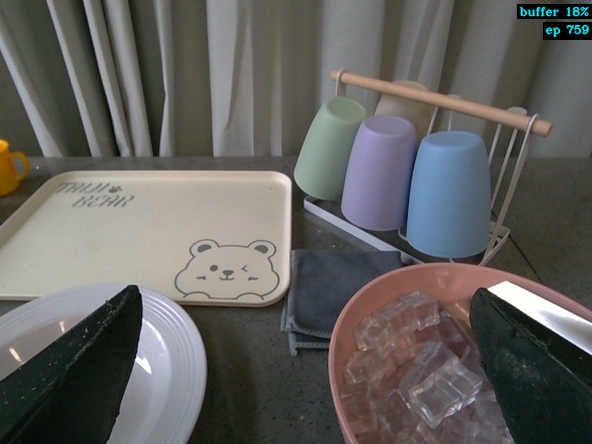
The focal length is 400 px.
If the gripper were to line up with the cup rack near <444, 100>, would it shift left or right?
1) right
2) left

1

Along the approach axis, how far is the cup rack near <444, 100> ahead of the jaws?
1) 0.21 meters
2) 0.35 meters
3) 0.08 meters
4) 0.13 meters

2

